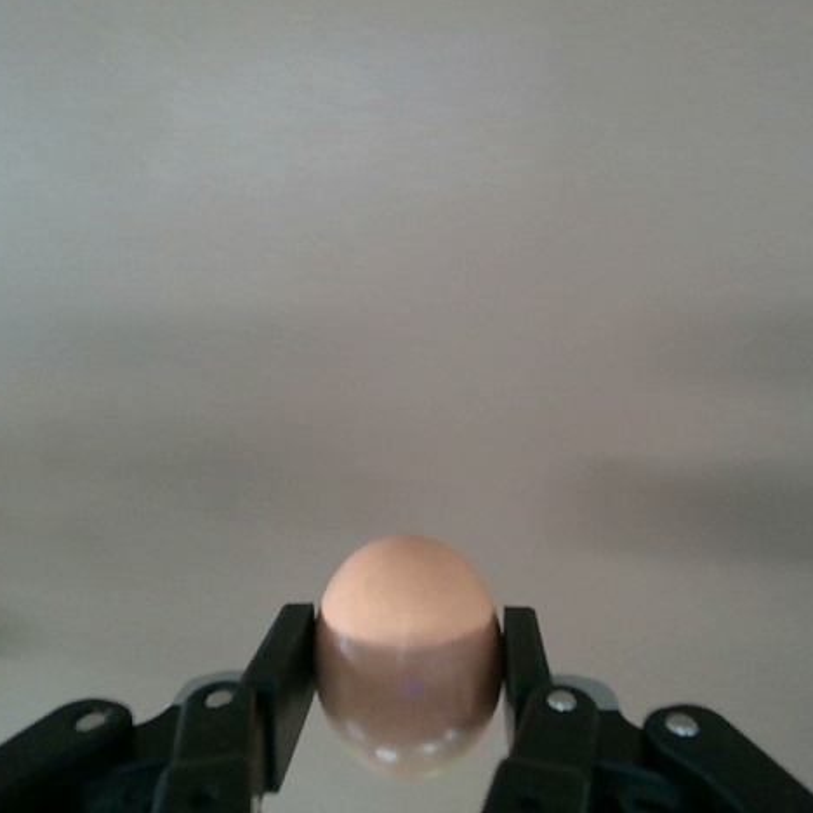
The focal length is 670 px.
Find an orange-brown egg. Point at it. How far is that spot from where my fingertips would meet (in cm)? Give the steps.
Where the fingertips would meet: at (411, 643), depth: about 16.4 cm
Orange-brown egg: at (407, 622), depth: about 15.3 cm
Ahead = object depth - fingertip depth = 15.3 - 16.4 = -1.1 cm
Right of the fingertips: about 0.0 cm
Down from the fingertips: about -0.9 cm
Total distance = sqrt(ahead^2 + right^2 + down^2) = sqrt((-1.1)^2 + 0.0^2 + (-0.9)^2) = 1.4 cm
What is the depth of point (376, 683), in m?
0.15
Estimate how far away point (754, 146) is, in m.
0.27
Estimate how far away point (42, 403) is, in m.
0.38
